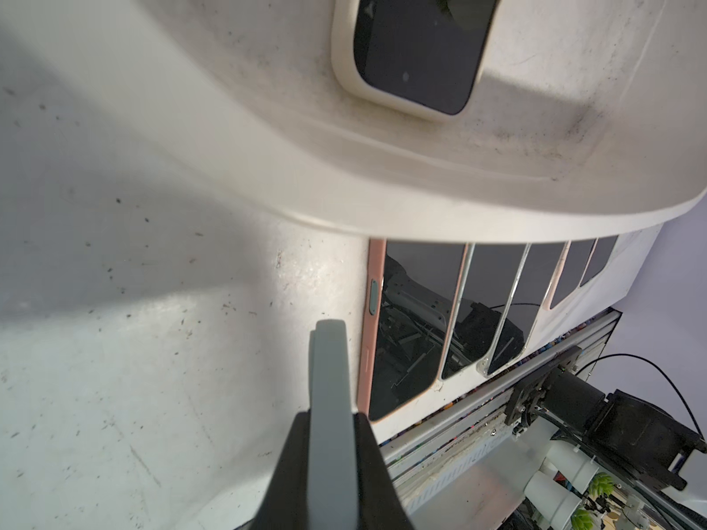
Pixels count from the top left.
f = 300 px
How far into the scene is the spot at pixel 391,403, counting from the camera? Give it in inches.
9 inches.
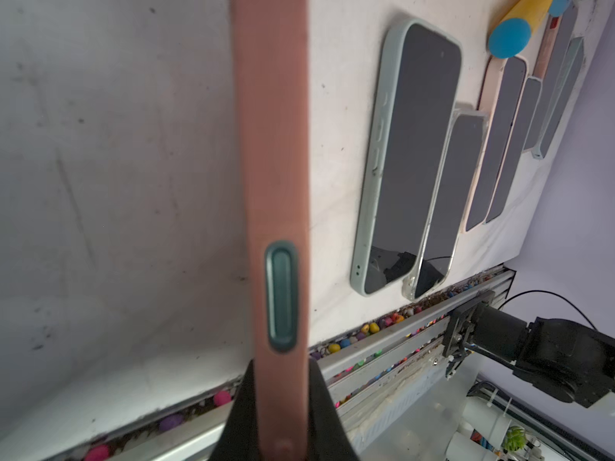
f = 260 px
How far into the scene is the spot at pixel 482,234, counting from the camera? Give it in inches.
15 inches.
